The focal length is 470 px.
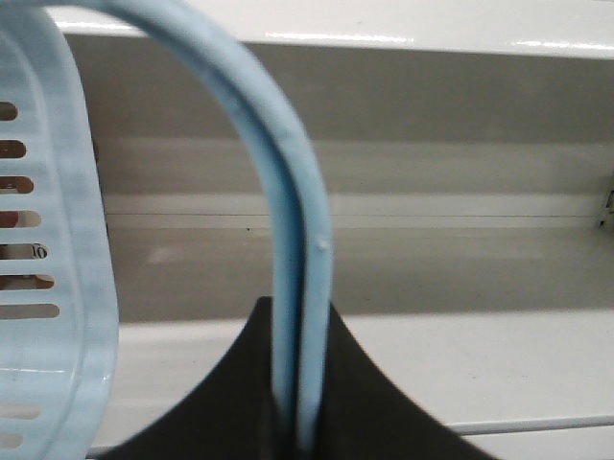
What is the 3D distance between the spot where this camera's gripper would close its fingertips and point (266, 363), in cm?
4.2

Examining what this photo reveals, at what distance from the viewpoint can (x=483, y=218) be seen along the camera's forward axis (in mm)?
659

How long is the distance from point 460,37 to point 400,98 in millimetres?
346

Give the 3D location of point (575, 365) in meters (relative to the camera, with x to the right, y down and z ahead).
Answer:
(0.240, 0.135, 0.409)

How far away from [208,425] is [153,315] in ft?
1.291

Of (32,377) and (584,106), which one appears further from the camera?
(584,106)

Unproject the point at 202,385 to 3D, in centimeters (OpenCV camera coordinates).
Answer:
(-1.4, 2.7, 7.2)

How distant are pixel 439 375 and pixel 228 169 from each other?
0.313 metres

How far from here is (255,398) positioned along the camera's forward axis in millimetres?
69

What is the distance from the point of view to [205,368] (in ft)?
1.309

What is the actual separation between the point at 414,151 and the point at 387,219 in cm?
10.2

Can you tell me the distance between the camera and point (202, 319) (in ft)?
1.421

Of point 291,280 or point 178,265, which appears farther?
point 178,265

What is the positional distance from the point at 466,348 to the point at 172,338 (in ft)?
0.847

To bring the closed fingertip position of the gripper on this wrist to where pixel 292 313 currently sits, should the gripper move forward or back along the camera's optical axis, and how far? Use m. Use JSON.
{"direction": "back", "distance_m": 0.028}

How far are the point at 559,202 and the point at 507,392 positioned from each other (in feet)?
1.291

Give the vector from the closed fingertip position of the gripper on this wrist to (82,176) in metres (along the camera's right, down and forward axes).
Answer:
(-0.094, -0.044, 0.090)

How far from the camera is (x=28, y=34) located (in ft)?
0.576

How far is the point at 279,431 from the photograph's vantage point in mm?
62

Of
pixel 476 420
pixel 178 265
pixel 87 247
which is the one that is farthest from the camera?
pixel 178 265

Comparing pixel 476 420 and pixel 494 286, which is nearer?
pixel 476 420

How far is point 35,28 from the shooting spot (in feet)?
0.576

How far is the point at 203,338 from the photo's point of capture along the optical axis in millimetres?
408

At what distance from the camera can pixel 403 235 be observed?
611mm

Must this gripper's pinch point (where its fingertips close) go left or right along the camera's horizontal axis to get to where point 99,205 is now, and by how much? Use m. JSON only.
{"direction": "left", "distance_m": 0.088}

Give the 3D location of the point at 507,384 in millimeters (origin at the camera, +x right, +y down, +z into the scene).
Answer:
(171, 143, 386)

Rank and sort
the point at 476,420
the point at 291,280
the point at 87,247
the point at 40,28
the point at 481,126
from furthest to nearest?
the point at 481,126 → the point at 476,420 → the point at 87,247 → the point at 40,28 → the point at 291,280
